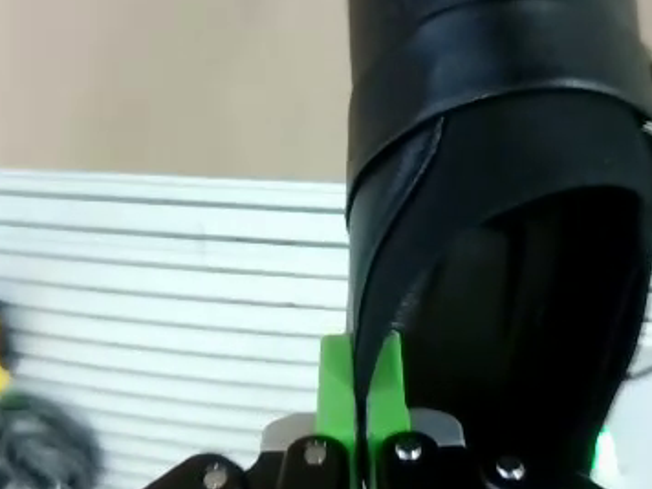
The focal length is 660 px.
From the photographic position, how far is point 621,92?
0.107m

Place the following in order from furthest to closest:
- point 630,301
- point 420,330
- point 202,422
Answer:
1. point 202,422
2. point 420,330
3. point 630,301

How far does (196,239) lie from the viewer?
547 millimetres

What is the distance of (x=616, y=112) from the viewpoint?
0.106 meters

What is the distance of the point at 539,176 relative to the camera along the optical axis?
103 millimetres

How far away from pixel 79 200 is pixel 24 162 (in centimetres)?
17.0

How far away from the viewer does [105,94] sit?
0.350m

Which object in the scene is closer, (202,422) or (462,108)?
(462,108)

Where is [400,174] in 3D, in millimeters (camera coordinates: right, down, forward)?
(13, -12, 115)

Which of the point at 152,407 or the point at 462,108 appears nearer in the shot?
the point at 462,108

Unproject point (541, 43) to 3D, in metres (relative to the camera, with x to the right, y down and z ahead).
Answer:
(0.037, -0.035, 0.108)

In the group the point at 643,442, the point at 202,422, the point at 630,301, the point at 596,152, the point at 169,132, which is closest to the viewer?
the point at 596,152

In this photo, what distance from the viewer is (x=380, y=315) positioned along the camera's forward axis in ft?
0.388

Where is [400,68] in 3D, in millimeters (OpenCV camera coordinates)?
(14, -32, 120)

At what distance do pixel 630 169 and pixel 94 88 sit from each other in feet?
1.027

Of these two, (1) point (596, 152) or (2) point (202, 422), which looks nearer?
(1) point (596, 152)

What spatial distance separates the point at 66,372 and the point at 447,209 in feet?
2.031

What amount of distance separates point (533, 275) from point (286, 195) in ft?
1.246

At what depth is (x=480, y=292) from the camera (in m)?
0.156

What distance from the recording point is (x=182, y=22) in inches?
12.86

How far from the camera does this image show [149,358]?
2.017 feet

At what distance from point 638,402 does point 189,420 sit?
1.383 ft

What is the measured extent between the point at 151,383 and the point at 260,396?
110 millimetres
